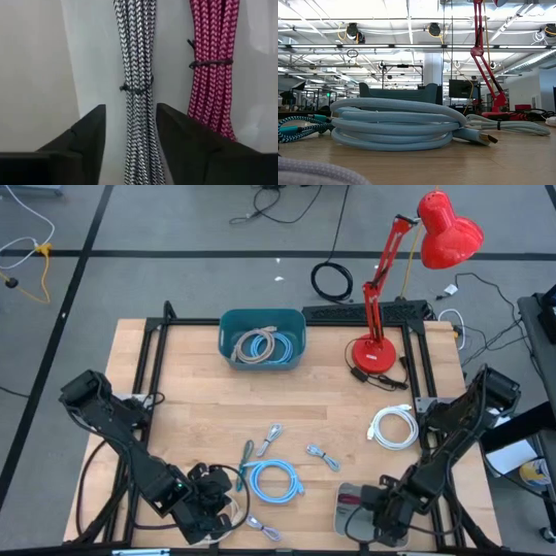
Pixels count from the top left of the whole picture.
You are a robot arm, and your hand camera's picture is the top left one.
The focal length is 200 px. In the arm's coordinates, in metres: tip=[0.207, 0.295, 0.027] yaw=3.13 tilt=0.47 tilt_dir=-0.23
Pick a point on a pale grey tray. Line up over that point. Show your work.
Pale grey tray: pixel (6, 46)
Spot straight below the gripper: (136, 104)
Offset right in the picture ≈ -0.058 m
Offset up in the picture ≈ 0.035 m
Picture right, in the arm's axes = (cos(yaw), sin(yaw)) = (cos(3.13), sin(3.13)) = (-1.000, 0.012)
Picture up, in the arm's axes = (-sin(yaw), cos(yaw)) = (-0.012, -1.000)
Move = offset right · picture right + offset up · picture up = -0.058 · (-1.000, 0.012) + 0.035 · (-0.012, -1.000) = (0.058, -0.036) m
Goal = tip + move = (0.207, 0.295) + (0.058, -0.036) = (0.265, 0.259) m
Length of the move = √(0.058² + (-0.036)²) = 0.068 m
Lined up to begin with (within 0.02 m)? 0.068 ≥ 0.02, so no
